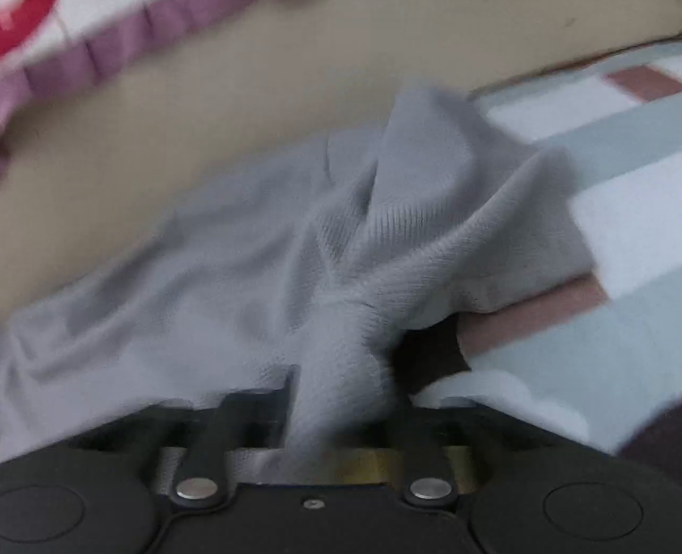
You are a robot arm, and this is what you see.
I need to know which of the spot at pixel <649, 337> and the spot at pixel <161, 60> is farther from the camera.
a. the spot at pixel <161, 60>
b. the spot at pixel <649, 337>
a
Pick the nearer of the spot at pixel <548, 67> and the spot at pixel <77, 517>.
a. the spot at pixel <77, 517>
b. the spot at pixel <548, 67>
a
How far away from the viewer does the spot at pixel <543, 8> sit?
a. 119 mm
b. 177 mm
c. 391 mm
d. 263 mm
d
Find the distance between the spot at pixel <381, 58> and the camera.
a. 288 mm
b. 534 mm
a
